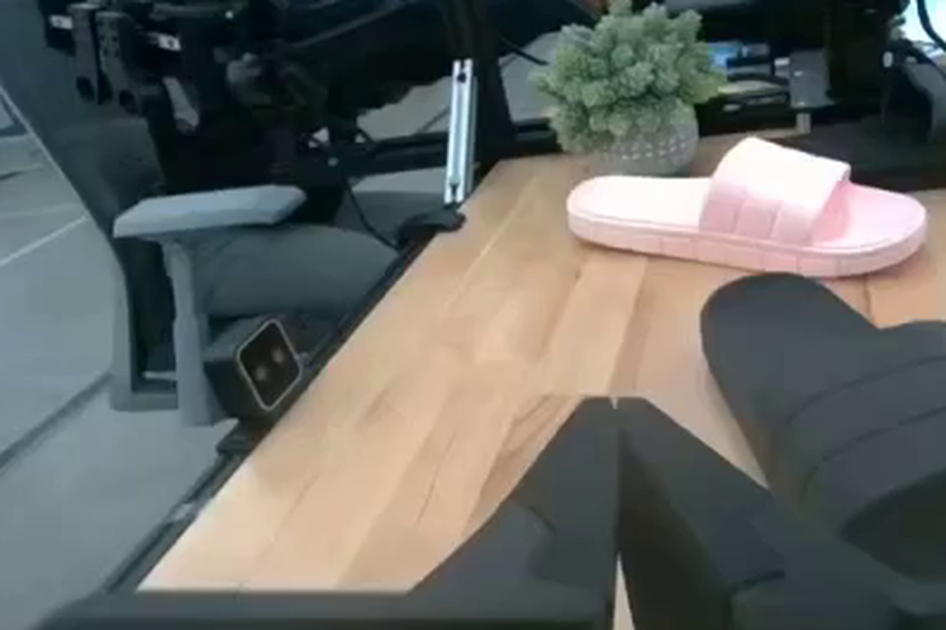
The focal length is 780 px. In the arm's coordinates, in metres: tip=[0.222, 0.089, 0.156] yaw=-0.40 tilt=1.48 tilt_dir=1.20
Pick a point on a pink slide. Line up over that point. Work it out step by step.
Pink slide: pixel (776, 215)
Where the gripper would land: below the image
Gap right in the image ≈ 0.099 m
Gap up in the image ≈ 0.361 m
Image right, in the arm's axes = (cos(yaw), sin(yaw)) = (cos(-0.40), sin(-0.40)) = (0.921, -0.389)
Image up, in the arm's axes = (-sin(yaw), cos(yaw)) = (0.389, 0.921)
Move = gap right × image right + gap up × image up = 0.099 × (0.921, -0.389) + 0.361 × (0.389, 0.921) = (0.232, 0.294) m
Target = tip + move = (0.222, 0.089) + (0.232, 0.294) = (0.454, 0.383) m
Length of the move = √(0.232² + 0.294²) = 0.375 m
Lined up to begin with (within 0.02 m)? 0.375 ≥ 0.02, so no
